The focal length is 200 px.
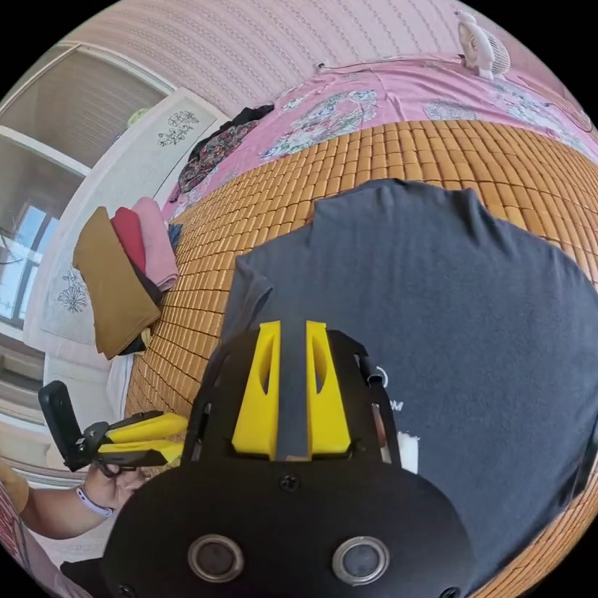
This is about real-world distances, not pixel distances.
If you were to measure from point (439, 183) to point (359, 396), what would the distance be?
0.249m

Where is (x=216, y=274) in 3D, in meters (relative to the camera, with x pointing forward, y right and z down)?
(0.331, -0.141, -0.045)

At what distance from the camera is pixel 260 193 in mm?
370

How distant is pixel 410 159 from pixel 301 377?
302mm

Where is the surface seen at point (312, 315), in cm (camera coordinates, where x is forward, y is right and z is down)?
(20.2, 1.3, 1.6)

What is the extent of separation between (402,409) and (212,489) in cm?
14.3

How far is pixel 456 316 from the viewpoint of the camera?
13.3 centimetres

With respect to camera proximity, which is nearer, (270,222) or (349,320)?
(349,320)

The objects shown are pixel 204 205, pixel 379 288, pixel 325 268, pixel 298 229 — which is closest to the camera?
pixel 379 288

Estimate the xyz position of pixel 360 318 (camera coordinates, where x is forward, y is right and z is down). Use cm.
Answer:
(17.6, 5.5, 1.6)

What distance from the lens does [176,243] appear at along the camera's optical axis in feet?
1.711

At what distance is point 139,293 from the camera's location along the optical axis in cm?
34.8

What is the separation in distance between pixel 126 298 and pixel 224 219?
0.272 metres

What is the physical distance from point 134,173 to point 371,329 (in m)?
1.252

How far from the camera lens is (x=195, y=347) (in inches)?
11.49

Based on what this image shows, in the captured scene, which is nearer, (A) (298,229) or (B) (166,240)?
(A) (298,229)

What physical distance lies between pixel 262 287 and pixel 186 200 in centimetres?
71.9

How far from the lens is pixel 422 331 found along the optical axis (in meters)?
0.144

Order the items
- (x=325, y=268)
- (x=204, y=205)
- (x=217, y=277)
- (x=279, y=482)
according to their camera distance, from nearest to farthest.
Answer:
(x=279, y=482) < (x=325, y=268) < (x=217, y=277) < (x=204, y=205)

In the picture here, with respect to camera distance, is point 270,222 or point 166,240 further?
point 166,240

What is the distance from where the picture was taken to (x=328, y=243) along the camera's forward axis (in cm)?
22.3

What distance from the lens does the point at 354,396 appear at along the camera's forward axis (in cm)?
7.0

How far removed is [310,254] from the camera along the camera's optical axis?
23.1 centimetres
